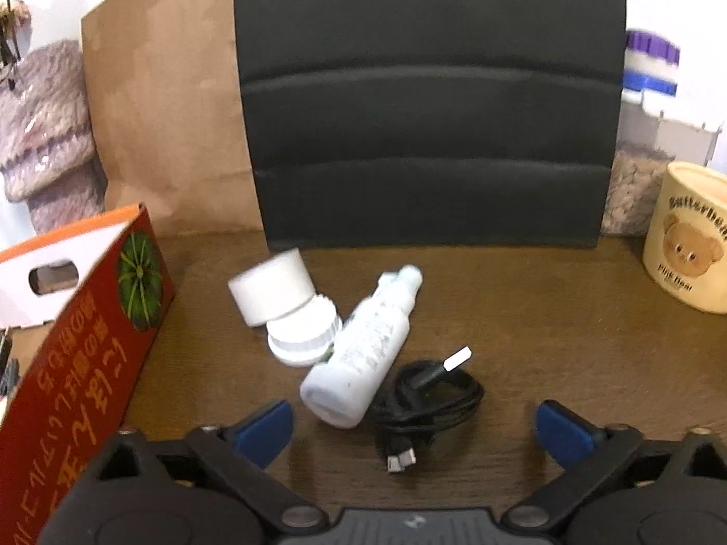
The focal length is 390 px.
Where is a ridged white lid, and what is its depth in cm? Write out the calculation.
Pixel: (302, 334)
Edges: (273, 353), (337, 316)
Apparent size = sqrt((337 - 273)^2 + (353 - 316)^2) = 74 px
True size: about 3.9 cm
Depth = focal length * true size / apparent size = 390 * 3.9 / 74 = 20.6 cm
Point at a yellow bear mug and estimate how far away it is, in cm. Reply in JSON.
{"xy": [706, 243], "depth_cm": 19.5}
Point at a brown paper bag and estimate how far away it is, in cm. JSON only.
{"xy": [167, 108], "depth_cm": 24.7}
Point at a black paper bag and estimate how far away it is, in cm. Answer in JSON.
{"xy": [431, 93], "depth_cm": 21.7}
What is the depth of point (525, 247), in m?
0.279
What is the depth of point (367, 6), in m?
0.183
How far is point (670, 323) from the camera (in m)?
0.209
